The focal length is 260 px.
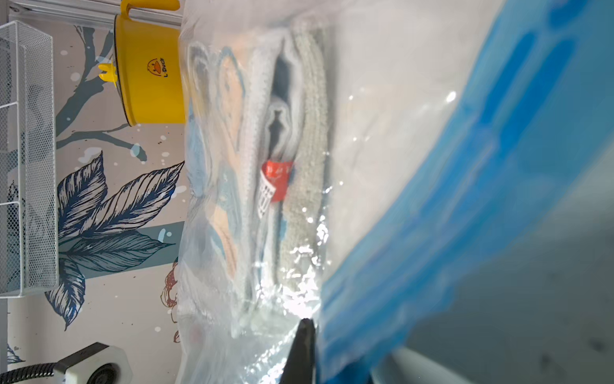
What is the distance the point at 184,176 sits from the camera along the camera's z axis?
2.235 feet

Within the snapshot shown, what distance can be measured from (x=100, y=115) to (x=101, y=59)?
12.4cm

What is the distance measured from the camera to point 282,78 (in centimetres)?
10.0

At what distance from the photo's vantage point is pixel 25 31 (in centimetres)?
50.5

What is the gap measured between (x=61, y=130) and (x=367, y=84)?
758 mm

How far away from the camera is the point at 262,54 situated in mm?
104

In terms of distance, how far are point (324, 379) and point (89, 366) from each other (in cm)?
22.6

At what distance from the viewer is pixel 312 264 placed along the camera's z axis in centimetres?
10.6

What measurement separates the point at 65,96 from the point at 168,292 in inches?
18.11

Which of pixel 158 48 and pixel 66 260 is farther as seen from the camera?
pixel 66 260

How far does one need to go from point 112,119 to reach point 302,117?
0.709 meters

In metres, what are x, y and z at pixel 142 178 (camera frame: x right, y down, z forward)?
(-0.381, -0.031, 0.648)

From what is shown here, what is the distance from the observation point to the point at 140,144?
0.652 metres

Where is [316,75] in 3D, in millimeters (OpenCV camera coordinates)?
(3, -37, 88)

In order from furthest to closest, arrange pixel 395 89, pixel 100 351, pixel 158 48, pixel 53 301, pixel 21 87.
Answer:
1. pixel 53 301
2. pixel 21 87
3. pixel 158 48
4. pixel 100 351
5. pixel 395 89

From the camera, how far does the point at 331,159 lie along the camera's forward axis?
88mm

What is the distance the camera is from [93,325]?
1.947ft

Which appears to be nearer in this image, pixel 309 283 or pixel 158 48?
pixel 309 283

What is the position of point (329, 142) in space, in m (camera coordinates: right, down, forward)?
(0.008, -0.016, 0.088)

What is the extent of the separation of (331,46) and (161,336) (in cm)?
73.2

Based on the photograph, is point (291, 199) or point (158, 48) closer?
point (291, 199)

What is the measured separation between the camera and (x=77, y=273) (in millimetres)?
590

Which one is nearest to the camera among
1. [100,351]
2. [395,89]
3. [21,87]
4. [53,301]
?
[395,89]
